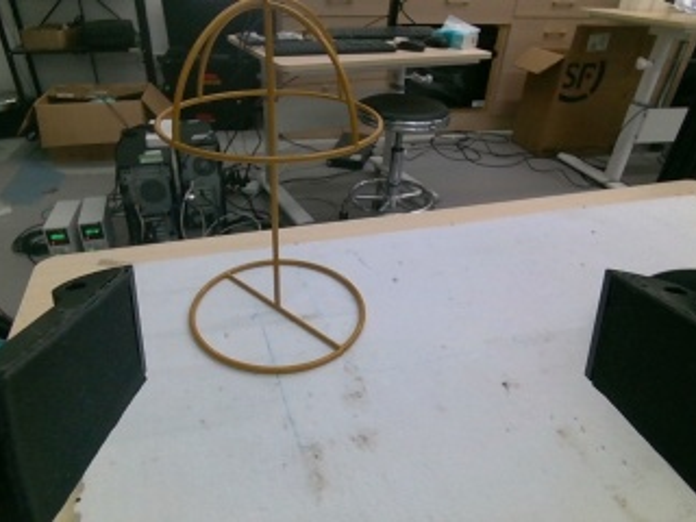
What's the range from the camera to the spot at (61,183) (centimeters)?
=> 210.8 centimeters
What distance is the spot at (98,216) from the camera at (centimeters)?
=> 154.8 centimeters
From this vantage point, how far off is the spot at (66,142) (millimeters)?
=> 2213 millimeters
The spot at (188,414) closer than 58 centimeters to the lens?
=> yes
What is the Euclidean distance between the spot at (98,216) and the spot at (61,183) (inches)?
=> 30.5 inches
